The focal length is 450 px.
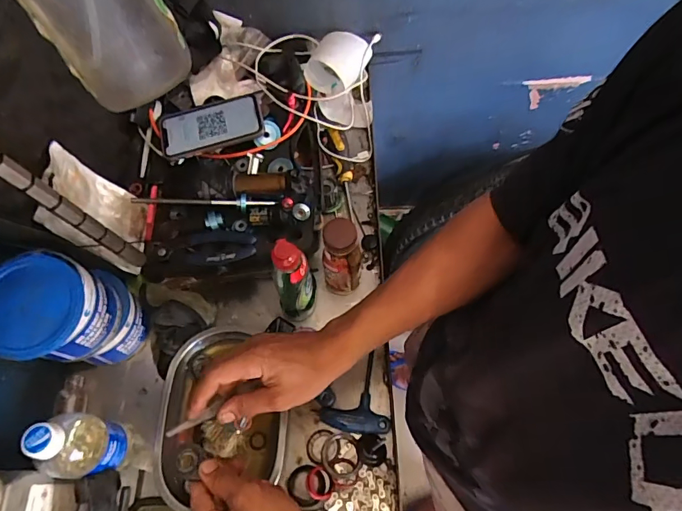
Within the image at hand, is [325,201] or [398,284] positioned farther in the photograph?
[325,201]

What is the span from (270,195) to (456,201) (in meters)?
0.578

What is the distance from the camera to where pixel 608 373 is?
261 millimetres

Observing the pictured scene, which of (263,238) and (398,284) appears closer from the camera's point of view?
(398,284)

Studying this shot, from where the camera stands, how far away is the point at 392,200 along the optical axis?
1.273m

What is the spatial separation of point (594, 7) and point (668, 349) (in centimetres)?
84.8

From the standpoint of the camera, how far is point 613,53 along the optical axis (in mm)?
911

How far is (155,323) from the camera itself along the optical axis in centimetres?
56.9

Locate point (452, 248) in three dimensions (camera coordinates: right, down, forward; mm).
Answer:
(113, -7, 450)

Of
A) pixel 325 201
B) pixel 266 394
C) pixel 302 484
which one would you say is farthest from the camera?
pixel 325 201

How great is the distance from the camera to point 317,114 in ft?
2.508

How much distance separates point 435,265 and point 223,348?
1.041 feet

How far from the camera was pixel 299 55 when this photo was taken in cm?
78.3

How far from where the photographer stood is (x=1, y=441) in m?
0.482

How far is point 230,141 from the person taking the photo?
0.645 meters

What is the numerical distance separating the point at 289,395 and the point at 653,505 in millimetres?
292

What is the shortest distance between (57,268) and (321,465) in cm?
36.5

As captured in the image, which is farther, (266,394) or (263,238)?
(263,238)

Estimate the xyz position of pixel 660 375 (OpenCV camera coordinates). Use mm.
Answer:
(164, 61, 228)

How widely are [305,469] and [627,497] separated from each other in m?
0.381

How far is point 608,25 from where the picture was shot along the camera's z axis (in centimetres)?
86.5

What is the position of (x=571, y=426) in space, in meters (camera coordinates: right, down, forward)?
(0.151, 0.112, 0.292)

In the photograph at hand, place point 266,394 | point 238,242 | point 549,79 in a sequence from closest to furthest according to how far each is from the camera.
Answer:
point 266,394, point 238,242, point 549,79
